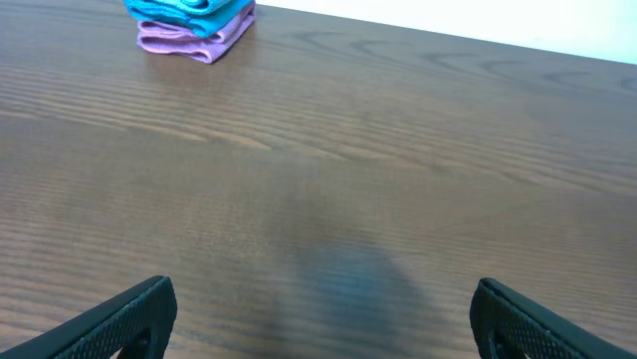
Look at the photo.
### Which lies at a shorter distance from the camera: the surface at (270, 150) or the surface at (446, 238)?
surface at (446, 238)

### the surface at (432, 113) further than 500 millimetres from cam
No

### The surface at (164, 55) — depth? I need it in millimetres. Leave out the unit.
403

### Who's farther from the camera here, the surface at (565, 123) or the surface at (367, 207)?
surface at (565, 123)

### How far is the surface at (565, 123) away from the surface at (270, 150)? I need it in millimetres. Leave out the unit.
395

### How far is the surface at (48, 235) from me, looking through this camera? I need it in millimetres. Leave out the unit.
228

